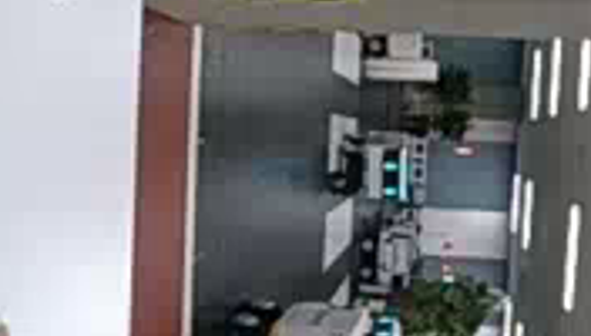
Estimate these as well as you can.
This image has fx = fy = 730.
Input: camera to the spot at pixel column 92, row 5 longer than camera to the spot at pixel column 260, row 152? Write 1 for yes and 0 for no.
Output: 0
Input: Given 20 meters, is the spot at pixel column 575, row 102 nearer the camera than that? Write 1 for yes and 0 for no.
Output: 1
Input: Is the spot at pixel column 240, row 206 located more distant from the camera compared to the spot at pixel column 297, row 52? Write 1 for yes and 0 for no.
Output: 0
Input: What distance is the spot at pixel column 230, row 277 from the camera at? Answer in a sentence.
Output: The distance between the camera and the spot at pixel column 230, row 277 comes out to 3.84 meters.
Input: Please report the distance between the lens and the spot at pixel column 169, row 334. Answer in a sentence.
Output: The spot at pixel column 169, row 334 sits 3.06 meters from the camera.
